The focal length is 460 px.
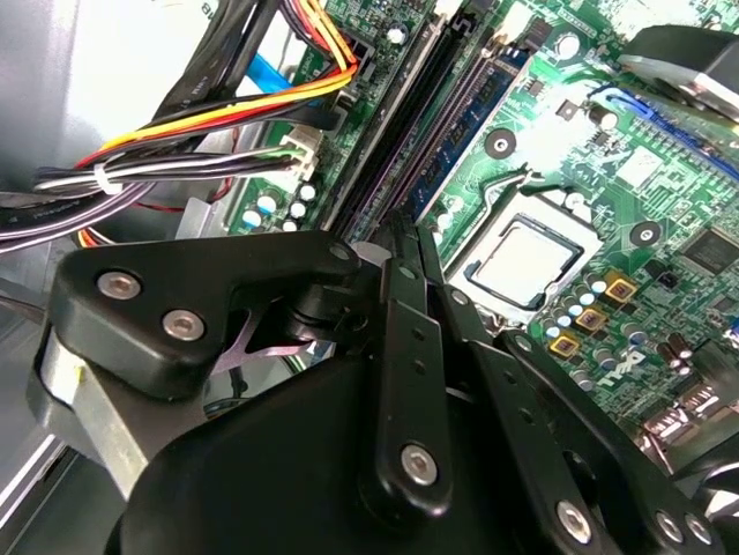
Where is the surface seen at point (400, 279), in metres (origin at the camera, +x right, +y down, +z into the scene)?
(0.008, 0.001, 0.116)

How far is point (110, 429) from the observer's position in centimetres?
6.8

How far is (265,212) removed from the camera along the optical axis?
191mm

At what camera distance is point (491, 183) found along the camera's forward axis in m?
0.18

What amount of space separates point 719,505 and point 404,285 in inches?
6.94

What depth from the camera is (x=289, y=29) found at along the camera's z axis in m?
0.17

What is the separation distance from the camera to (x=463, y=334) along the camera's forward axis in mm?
112

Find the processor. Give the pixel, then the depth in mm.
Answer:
[520, 264], 197 mm

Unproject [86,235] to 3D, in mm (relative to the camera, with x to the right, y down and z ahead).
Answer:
(-109, -15, 176)

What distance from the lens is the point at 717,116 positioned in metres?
0.11

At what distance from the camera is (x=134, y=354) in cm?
6.7

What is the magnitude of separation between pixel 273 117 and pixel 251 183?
0.06 metres

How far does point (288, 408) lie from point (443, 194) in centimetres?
13.6

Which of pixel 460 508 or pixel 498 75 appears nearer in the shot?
pixel 460 508

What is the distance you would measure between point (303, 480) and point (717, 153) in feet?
0.54

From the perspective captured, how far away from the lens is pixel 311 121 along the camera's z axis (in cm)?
14.3

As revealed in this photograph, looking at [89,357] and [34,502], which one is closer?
[89,357]

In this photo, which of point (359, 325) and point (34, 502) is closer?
point (359, 325)
